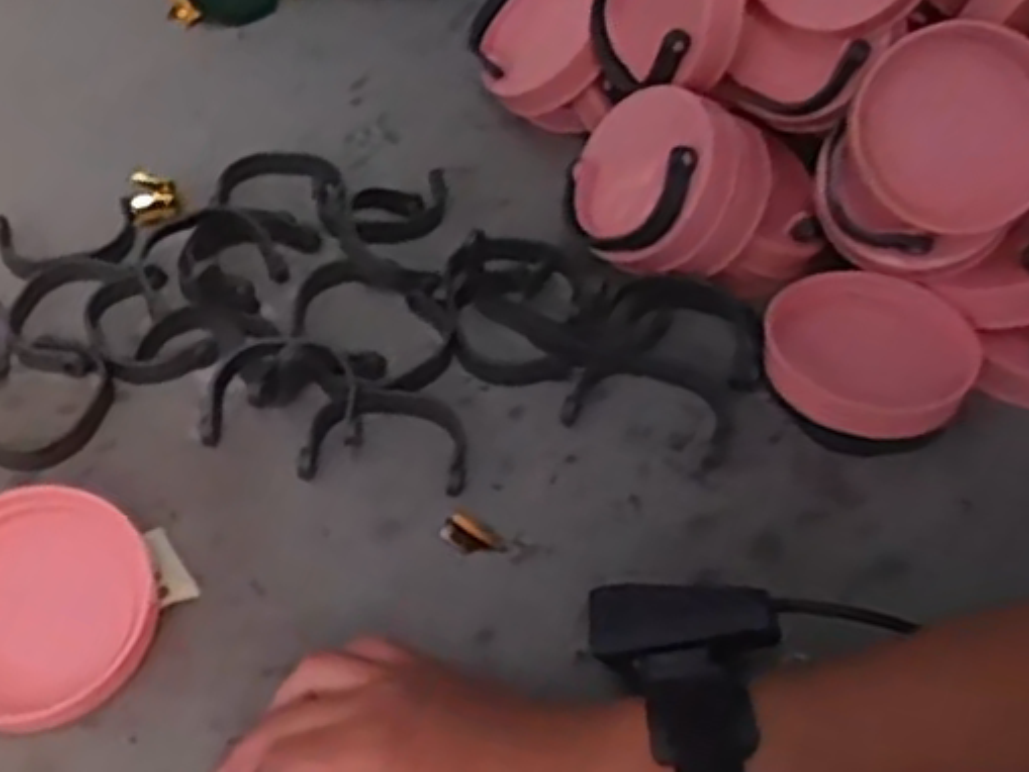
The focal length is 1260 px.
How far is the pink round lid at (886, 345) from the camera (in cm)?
60.7
